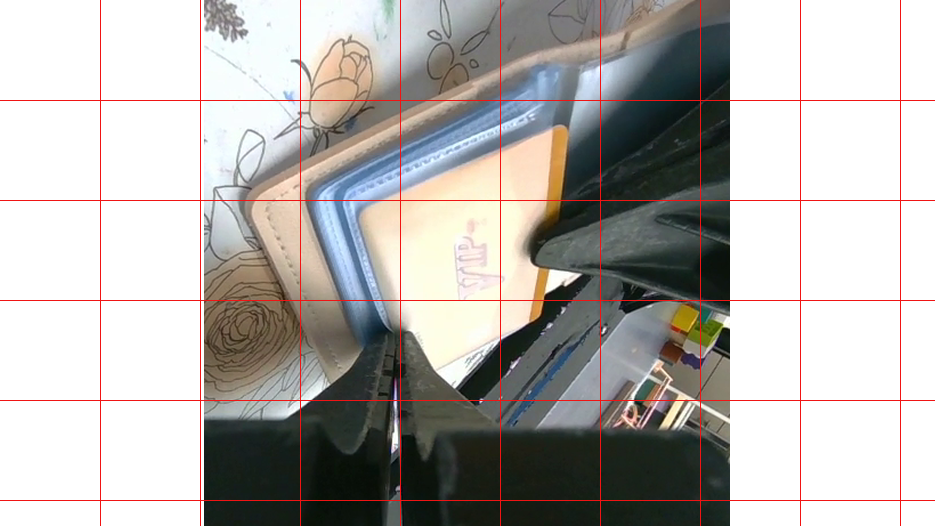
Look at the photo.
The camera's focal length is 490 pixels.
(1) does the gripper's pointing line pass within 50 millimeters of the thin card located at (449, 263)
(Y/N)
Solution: Y
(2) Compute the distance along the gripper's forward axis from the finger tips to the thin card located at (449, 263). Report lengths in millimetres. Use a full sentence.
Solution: The approach-axis offset between the TCP and the thin card located at (449, 263) is 6 millimeters.
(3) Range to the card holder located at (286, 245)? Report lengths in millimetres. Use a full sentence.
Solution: Looking through the camera, the card holder located at (286, 245) is about 106 millimeters away.
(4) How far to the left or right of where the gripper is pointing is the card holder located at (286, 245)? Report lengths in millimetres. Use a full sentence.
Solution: The sideways correction needed to align the end effector with the card holder located at (286, 245) is 22 millimeters to the left.
